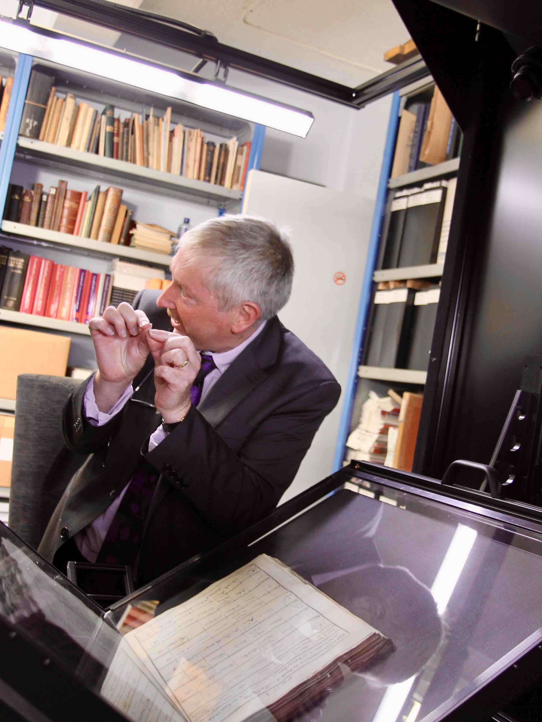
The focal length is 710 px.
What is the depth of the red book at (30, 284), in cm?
345.7
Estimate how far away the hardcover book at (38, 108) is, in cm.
337.5
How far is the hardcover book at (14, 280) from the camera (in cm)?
340.6
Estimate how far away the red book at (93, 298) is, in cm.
360.2
